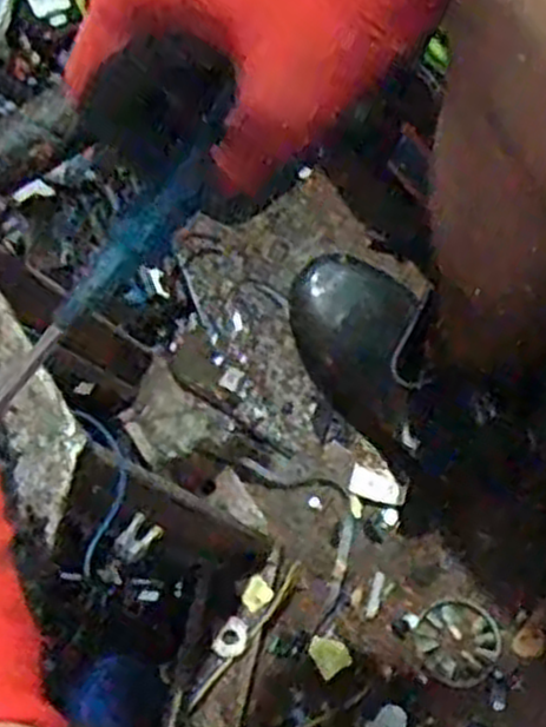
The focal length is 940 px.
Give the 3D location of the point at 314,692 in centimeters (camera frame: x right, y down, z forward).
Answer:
(3.3, 26.5, 73.2)

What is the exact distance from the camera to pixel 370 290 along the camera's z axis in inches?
31.69

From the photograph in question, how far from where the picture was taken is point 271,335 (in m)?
0.863

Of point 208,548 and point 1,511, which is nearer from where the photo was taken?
point 1,511

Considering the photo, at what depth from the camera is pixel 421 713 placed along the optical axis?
28.67 inches

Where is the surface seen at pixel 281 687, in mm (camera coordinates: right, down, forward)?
(6, 260, 730)

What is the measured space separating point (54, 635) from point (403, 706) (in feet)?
0.919

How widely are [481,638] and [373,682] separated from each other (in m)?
0.097

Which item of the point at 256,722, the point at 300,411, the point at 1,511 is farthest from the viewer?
the point at 300,411

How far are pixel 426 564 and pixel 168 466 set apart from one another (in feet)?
0.762

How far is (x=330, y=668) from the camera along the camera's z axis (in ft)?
2.423

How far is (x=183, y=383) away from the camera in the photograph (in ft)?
2.748

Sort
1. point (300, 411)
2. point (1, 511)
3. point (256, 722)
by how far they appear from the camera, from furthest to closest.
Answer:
1. point (300, 411)
2. point (256, 722)
3. point (1, 511)

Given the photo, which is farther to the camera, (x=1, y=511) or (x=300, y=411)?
(x=300, y=411)

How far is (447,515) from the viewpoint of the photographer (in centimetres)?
78.7

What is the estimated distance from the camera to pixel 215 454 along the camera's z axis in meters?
0.801

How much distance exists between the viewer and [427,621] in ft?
2.462

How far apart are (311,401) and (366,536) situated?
0.132m

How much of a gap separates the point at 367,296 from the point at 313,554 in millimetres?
223

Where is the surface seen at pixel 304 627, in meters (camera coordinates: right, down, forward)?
(0.026, 0.216, 0.748)

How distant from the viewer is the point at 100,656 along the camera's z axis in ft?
2.312

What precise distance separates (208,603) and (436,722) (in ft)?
0.685
